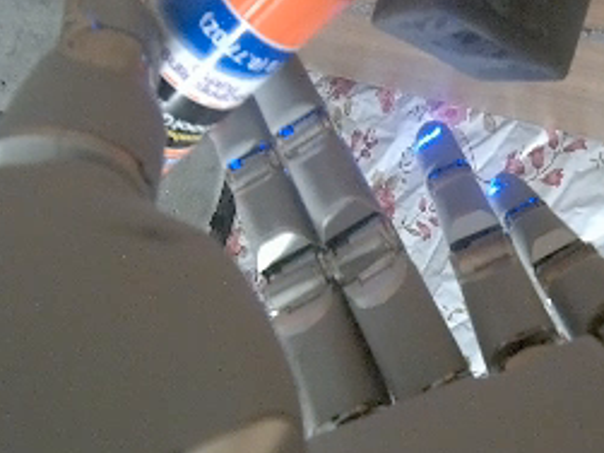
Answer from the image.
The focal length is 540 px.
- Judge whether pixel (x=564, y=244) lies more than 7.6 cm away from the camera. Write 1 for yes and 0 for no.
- 1
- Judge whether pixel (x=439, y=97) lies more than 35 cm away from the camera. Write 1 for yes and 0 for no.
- 1
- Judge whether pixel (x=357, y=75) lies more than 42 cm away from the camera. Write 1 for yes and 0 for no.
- 1
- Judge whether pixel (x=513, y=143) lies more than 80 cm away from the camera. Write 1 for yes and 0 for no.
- 0
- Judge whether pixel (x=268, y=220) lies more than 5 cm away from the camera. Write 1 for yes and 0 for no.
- 1
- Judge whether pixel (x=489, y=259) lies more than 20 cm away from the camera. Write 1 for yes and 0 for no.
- 0
